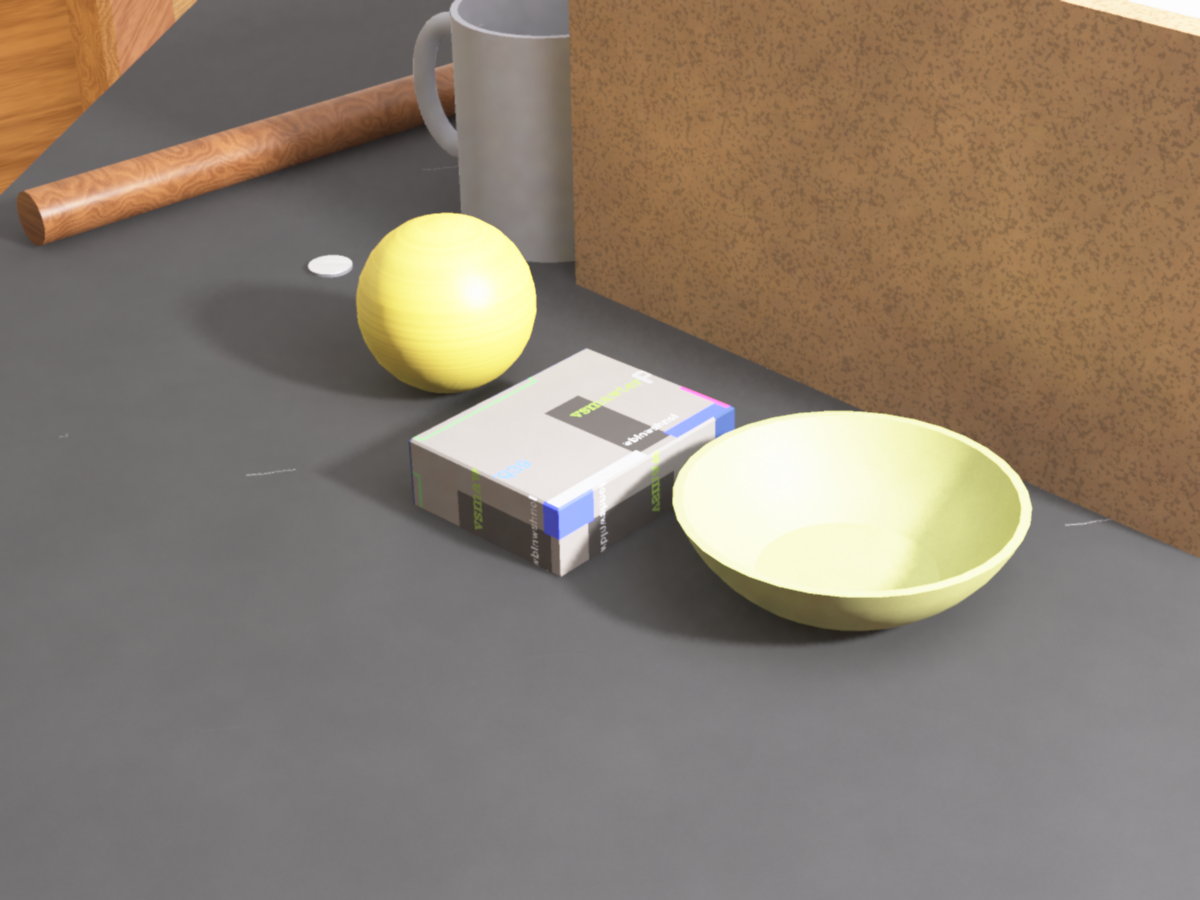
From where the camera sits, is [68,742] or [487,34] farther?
[487,34]

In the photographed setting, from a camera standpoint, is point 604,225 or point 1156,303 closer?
point 1156,303

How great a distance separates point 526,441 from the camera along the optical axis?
689 mm

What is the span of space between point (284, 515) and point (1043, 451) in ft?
0.853

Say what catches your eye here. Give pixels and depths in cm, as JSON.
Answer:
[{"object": "bowl", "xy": [851, 516], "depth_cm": 68.4}, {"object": "box", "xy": [565, 459], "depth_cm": 67.9}]

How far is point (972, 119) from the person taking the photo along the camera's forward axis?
672 mm

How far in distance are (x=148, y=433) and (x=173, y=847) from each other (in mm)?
234

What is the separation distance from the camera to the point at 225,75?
108.7 centimetres

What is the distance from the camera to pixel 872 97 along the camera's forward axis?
0.700m

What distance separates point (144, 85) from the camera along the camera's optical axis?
107.6 cm

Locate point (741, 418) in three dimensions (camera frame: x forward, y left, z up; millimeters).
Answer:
(755, -52, 12)

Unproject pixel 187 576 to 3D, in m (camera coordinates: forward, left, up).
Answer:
(0.670, 0.134, -0.041)

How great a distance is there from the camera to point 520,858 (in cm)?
54.8

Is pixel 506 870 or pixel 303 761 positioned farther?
pixel 303 761

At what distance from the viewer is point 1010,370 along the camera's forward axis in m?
0.699

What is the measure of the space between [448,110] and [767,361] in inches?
11.66

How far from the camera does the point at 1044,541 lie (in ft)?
2.227

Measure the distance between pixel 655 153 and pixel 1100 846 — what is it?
1.136 feet
